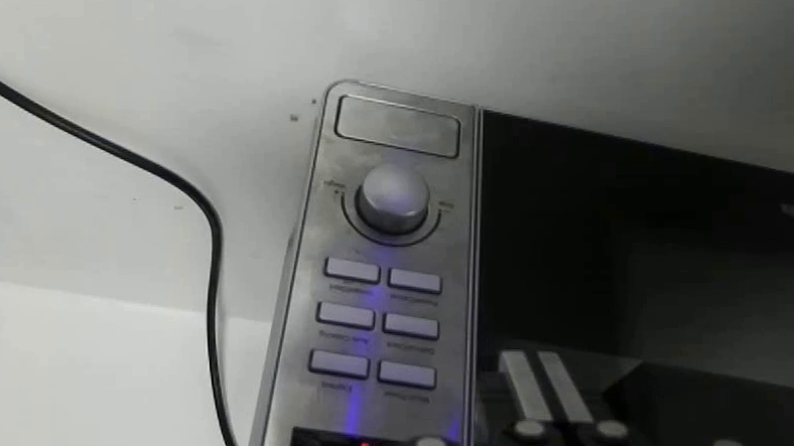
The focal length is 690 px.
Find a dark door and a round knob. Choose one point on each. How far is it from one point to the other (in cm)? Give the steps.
Dark door: at (718, 284), depth ~ 32.7 cm
Round knob: at (392, 197), depth ~ 29.6 cm
Difference across the image ~ 15.9 cm
Depth difference = 32.7 - 29.6 = 3.1 cm
Total distance = sqrt(difference across the image**2 + depth difference**2) = sqrt(15.9**2 + 3.1**2) = 16.2 cm
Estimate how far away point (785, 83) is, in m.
0.339
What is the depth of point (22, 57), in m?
0.364
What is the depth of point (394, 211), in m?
0.294
